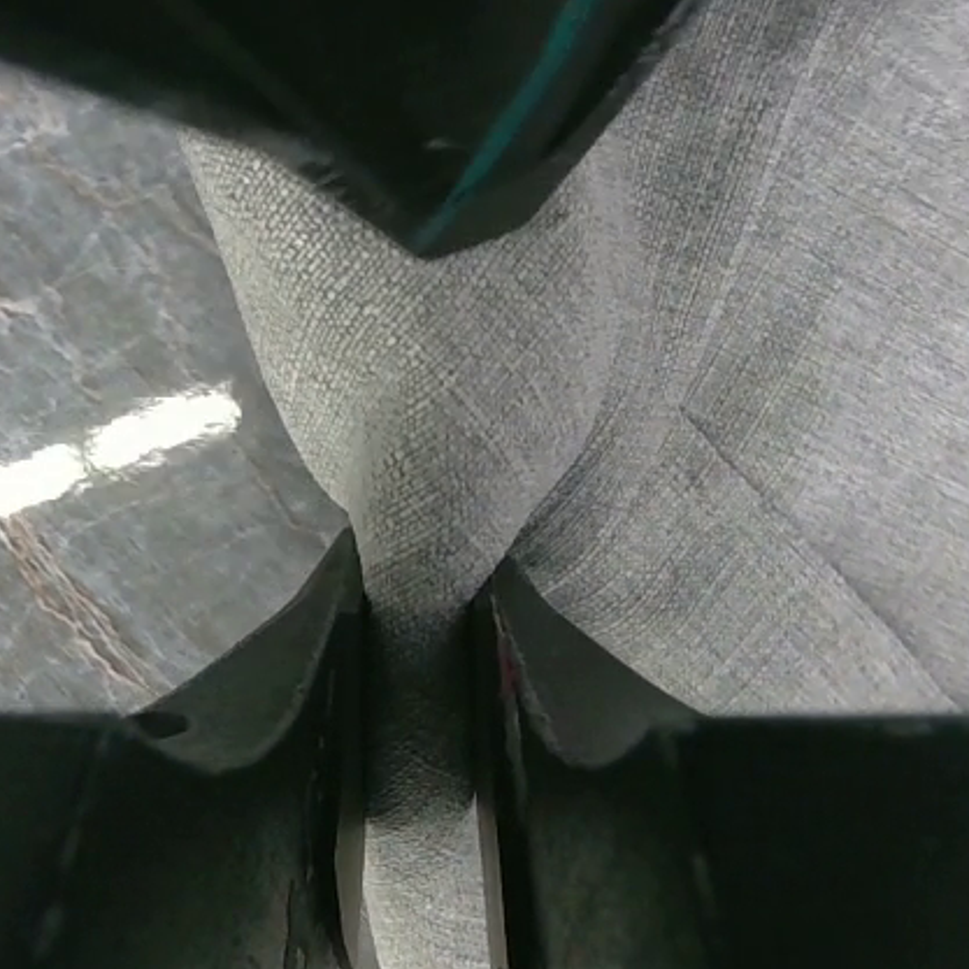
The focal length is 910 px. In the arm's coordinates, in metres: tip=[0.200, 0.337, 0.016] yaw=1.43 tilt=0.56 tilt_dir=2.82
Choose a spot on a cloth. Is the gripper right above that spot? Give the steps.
Cloth: pixel (805, 400)
Spot straight below the gripper: (421, 554)
Error right in the picture ≈ 0.065 m
Error up in the picture ≈ 0.022 m
Picture right, in the arm's axes = (cos(yaw), sin(yaw)) = (cos(1.43), sin(1.43)) = (0.140, 0.990)
Picture up, in the arm's axes = (-sin(yaw), cos(yaw)) = (-0.990, 0.140)
Move = error right × picture right + error up × picture up = 0.065 × (0.140, 0.990) + 0.022 × (-0.990, 0.140) = (-0.013, 0.067) m
New position = tip + move = (0.200, 0.337) + (-0.013, 0.067) = (0.187, 0.404) m
Distance to move = √((-0.013)² + 0.067²) = 0.068 m
Lined up (within 0.02 m)? 0.068 ≥ 0.02, so no
